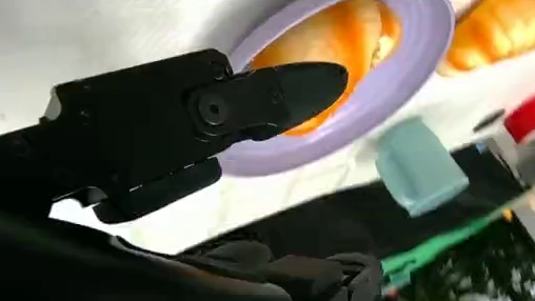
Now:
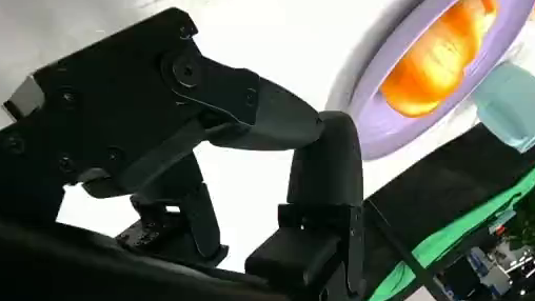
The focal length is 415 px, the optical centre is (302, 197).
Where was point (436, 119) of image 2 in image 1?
[324, 151]
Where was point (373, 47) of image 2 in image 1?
[243, 30]
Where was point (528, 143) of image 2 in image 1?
[419, 206]
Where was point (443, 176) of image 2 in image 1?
[345, 225]
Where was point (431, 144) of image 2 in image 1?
[327, 185]
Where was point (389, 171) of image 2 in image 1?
[274, 201]
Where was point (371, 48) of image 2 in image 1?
[239, 30]
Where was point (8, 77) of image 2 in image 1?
out of view
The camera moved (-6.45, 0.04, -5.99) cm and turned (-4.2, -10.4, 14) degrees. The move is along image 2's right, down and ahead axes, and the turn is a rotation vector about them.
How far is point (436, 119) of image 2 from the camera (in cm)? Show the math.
In image 1: (324, 151)
Lens distortion: small
Without the rotation = (324, 151) rotated by (4.2, 10.4, -14) degrees = (385, 105)
Disparity in x = 385 − 436 = -51 px
Pixels from centre = 385 − 302 = 83 px
Depth = (focal length × move right − pixels from centre × move ahead) / disparity = (415 × (-6.45) − 83 × (-5.99)) / (-51) = (-2676.75 − (-497.17)) / (-51) = -2179.58 / (-51) = 42.7 cm
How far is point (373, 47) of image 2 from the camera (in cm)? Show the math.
In image 1: (243, 30)
Lens distortion: small
Without the rotation = (243, 30) rotated by (4.2, 10.4, -14) degrees = (275, 8)
Disparity in x = 275 − 373 = -98 px
Pixels from centre = 275 − 302 = -27 px
Depth = (focal length × move right − pixels from centre × move ahead) / disparity = (415 × (-6.45) − (-27) × (-5.99)) / (-98) = (-2676.75 − 161.73) / (-98) = -2838.48 / (-98) = 29.0 cm
